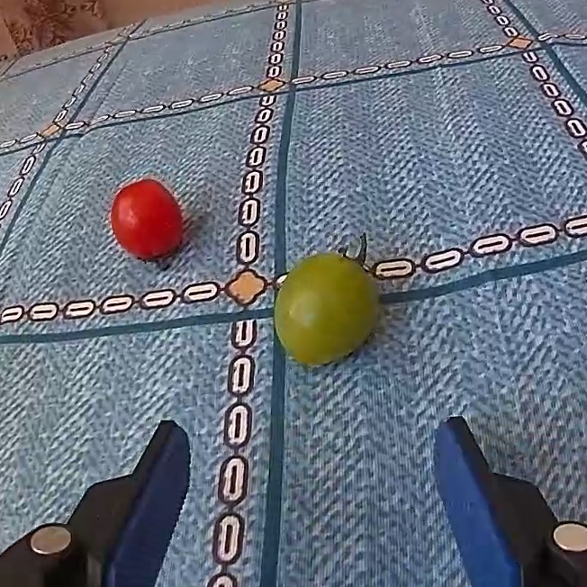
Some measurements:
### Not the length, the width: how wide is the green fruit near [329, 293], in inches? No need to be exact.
1 inch

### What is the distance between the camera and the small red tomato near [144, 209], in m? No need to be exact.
0.18 metres

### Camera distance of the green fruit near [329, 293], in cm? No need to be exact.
14 centimetres

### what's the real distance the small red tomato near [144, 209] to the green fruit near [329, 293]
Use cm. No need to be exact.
7 centimetres

